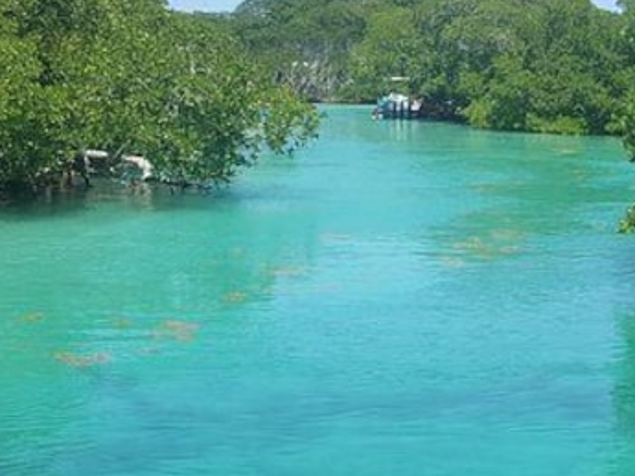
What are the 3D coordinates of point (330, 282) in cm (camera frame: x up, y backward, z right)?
(-54, -1592, 16)

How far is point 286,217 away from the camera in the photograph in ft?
72.1

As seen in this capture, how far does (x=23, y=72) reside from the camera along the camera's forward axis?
20.4 m

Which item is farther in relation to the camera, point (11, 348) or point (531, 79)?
point (531, 79)

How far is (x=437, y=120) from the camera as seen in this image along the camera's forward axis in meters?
60.2

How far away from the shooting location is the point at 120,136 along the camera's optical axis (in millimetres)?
23166

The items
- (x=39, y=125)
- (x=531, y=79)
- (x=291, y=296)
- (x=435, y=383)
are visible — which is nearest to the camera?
(x=435, y=383)

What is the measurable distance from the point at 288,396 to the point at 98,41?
51.5ft

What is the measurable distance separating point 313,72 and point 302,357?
66.7 m

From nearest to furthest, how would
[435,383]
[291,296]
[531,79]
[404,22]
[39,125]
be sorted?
1. [435,383]
2. [291,296]
3. [39,125]
4. [531,79]
5. [404,22]

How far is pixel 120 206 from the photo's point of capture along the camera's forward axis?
22.4m

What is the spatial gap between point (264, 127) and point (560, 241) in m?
7.00

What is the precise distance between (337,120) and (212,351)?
46611 mm

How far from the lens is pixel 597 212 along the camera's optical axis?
2321cm

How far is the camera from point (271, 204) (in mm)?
23738

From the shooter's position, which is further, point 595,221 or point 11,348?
point 595,221

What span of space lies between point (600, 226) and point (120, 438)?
13141mm

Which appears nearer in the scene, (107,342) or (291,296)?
(107,342)

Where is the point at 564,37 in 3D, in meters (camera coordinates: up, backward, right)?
(8.03, -51.75, 9.88)

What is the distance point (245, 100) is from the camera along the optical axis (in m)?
23.7

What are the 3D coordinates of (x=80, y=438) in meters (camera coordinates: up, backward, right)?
(-1.47, -9.58, -1.74)

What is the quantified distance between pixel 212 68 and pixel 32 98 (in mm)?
4525

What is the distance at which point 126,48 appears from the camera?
77.4 feet
